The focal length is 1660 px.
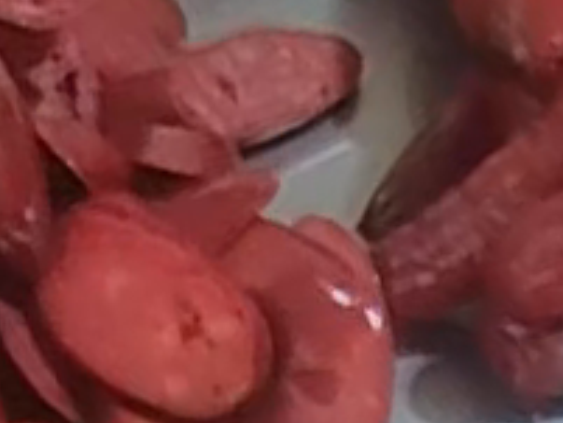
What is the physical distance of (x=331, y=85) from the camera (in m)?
0.619

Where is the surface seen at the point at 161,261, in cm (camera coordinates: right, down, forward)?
(-3.4, 1.4, 46.4)

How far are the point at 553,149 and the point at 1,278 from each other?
172 mm

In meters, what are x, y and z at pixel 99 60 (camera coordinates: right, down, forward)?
(-0.067, -0.055, 0.613)

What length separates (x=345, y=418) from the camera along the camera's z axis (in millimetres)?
481

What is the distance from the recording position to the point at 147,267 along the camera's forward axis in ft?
1.531

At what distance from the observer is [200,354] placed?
17.99 inches

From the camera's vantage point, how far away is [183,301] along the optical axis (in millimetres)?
463

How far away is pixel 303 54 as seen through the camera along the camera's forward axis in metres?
0.621

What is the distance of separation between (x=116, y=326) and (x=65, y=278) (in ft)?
0.074

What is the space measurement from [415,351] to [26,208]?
131 millimetres

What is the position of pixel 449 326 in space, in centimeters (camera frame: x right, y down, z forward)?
(5.3, 3.6, 52.2)

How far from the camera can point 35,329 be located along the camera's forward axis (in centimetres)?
47.4

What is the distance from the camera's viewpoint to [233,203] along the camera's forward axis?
502 millimetres

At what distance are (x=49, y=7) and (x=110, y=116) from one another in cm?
5.0

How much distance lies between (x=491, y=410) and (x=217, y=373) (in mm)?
101

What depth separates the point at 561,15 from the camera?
20.48 inches
